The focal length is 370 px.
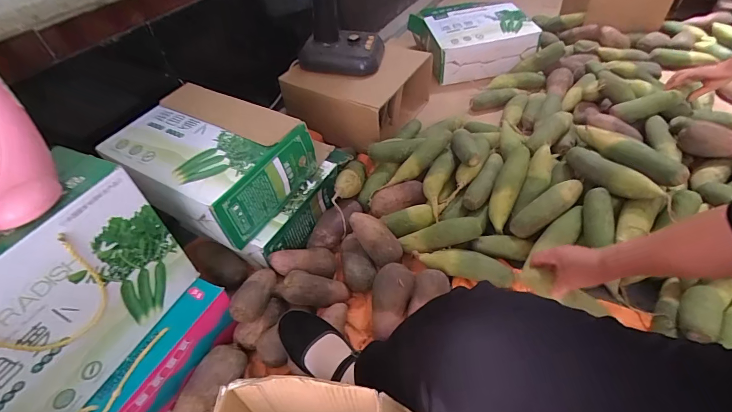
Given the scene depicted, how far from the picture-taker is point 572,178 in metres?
0.840

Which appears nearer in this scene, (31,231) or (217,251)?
(31,231)

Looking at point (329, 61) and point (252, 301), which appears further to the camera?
point (329, 61)

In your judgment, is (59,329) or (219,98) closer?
(59,329)

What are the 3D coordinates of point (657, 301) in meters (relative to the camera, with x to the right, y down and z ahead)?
(0.556, 0.181, 0.702)

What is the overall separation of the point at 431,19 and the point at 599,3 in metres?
0.613

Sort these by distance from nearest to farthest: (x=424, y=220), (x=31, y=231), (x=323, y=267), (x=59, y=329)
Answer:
(x=31, y=231) → (x=59, y=329) → (x=323, y=267) → (x=424, y=220)

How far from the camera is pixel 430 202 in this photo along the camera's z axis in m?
0.896

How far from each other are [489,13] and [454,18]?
5.18 inches

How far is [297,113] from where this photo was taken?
1225mm

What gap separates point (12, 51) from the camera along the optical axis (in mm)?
649

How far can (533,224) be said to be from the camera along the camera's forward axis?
2.581 ft

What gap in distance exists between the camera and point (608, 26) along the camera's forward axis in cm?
138.9

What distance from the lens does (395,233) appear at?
853 millimetres

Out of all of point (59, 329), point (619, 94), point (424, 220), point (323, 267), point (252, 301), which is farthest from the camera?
point (619, 94)

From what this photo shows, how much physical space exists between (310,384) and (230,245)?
458mm

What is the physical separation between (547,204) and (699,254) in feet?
1.246

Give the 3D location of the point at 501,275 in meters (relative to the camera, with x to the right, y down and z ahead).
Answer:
(0.283, 0.144, 0.767)

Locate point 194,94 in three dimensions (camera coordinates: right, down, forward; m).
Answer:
(-0.401, -0.260, 0.860)

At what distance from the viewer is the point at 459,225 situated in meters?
0.781

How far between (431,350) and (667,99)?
1136mm

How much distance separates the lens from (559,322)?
307 mm

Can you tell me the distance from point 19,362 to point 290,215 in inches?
18.13
